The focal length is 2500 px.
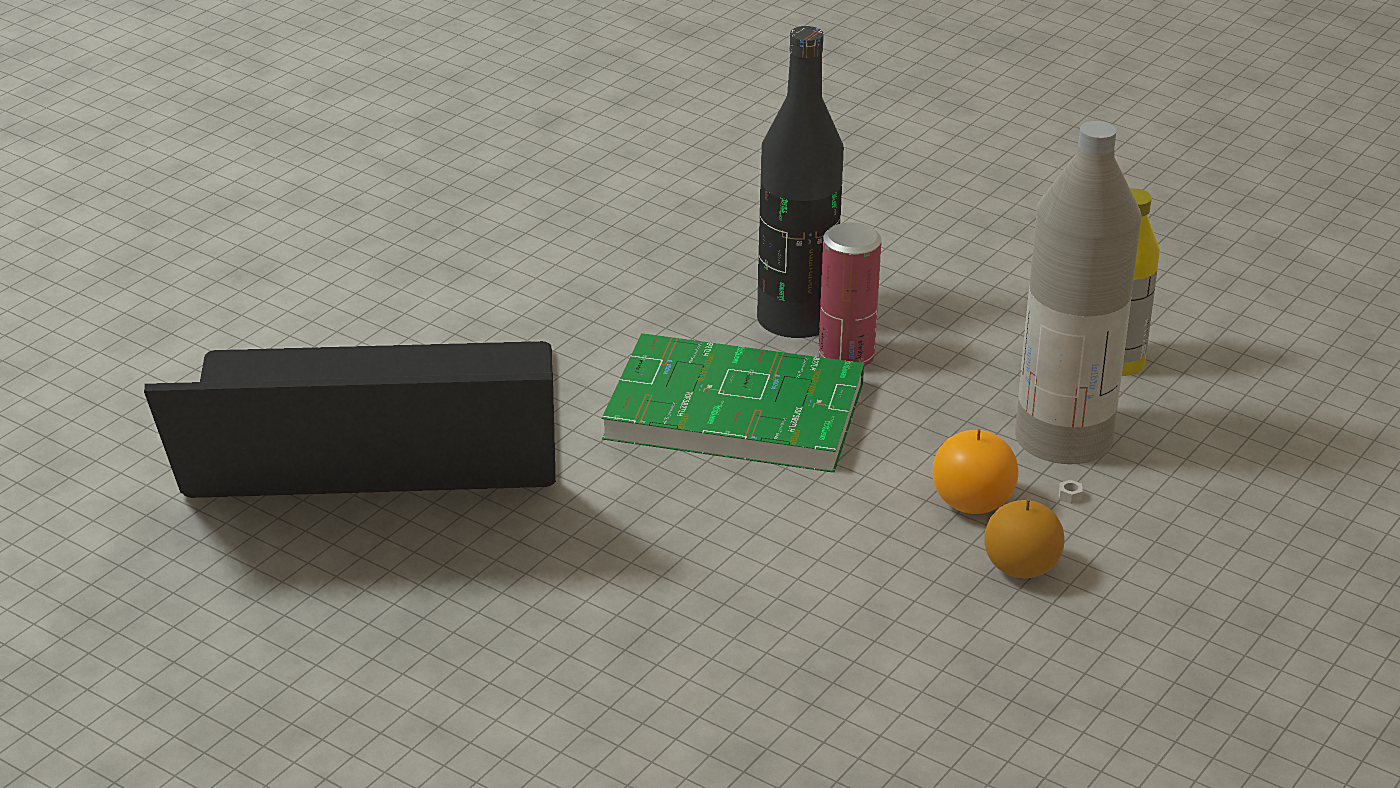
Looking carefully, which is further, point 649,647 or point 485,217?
point 485,217

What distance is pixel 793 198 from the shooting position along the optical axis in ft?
7.527

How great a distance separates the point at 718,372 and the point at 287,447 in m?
0.420

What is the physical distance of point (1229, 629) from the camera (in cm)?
202.4

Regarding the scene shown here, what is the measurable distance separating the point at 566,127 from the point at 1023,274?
555mm

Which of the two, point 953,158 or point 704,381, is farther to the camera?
point 953,158

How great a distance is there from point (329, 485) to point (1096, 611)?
660 millimetres

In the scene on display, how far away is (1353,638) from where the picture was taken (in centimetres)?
201.6

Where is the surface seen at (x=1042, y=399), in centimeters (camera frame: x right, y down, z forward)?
(30.0, 0.5, 218.6)

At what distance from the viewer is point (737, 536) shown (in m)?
2.121

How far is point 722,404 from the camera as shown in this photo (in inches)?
88.32

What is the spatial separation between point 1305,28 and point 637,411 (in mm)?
1142

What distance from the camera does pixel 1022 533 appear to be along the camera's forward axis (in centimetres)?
204.0

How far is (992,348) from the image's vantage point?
236.7 cm

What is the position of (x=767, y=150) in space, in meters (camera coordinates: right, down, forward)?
(0.062, -0.223, 2.291)

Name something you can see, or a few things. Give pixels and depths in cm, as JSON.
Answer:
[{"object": "bottle", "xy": [1078, 305], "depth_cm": 212.0}, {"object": "can", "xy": [849, 293], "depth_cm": 228.1}]

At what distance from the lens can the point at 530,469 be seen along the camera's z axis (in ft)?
7.036

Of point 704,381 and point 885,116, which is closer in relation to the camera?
point 704,381
